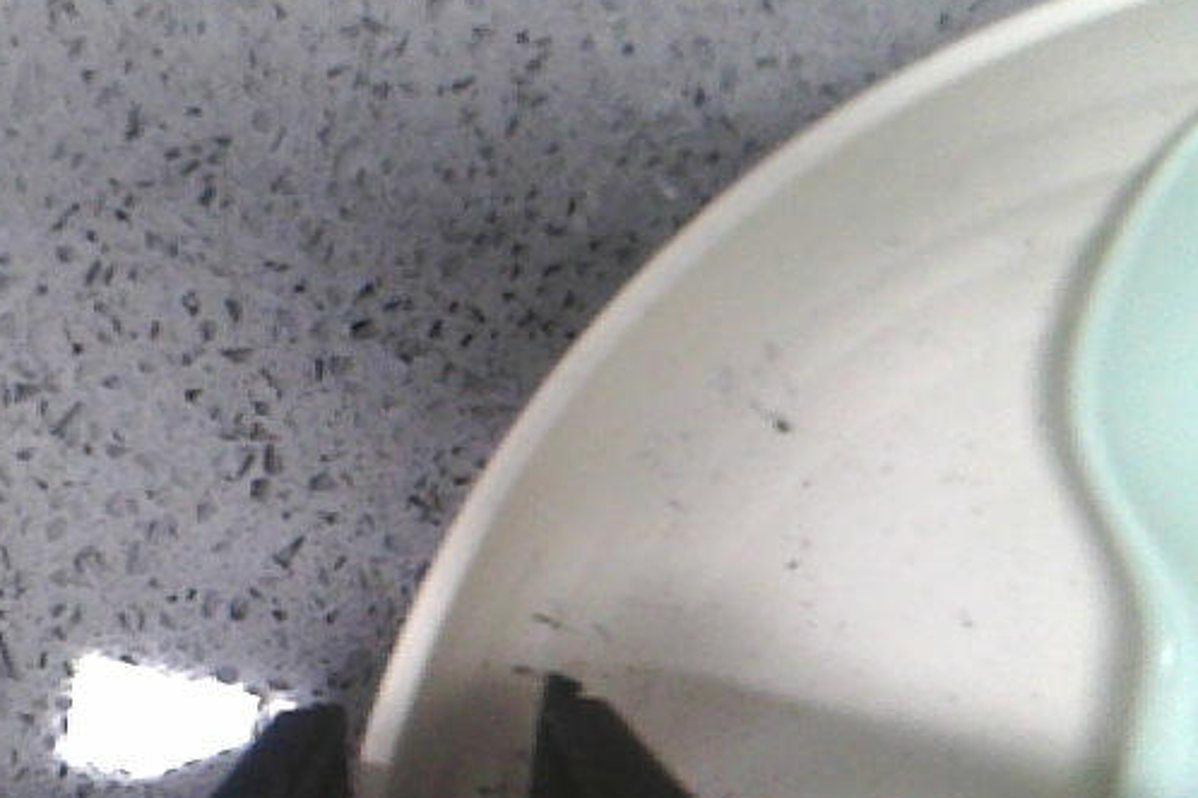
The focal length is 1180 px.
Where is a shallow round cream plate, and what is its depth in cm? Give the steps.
Position in the image: (783, 513)
Endpoints: (458, 521), (1124, 606)
Size in pixels = sqrt((1124 - 458)^2 + (606 - 521)^2) = 671 px
Actual size: about 7.3 cm
Depth = focal length * actual size / size in pixels = 1180 * 7.3 / 671 = 12.8 cm
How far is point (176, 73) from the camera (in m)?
0.137
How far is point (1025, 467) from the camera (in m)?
0.129
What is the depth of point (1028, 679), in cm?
12.9
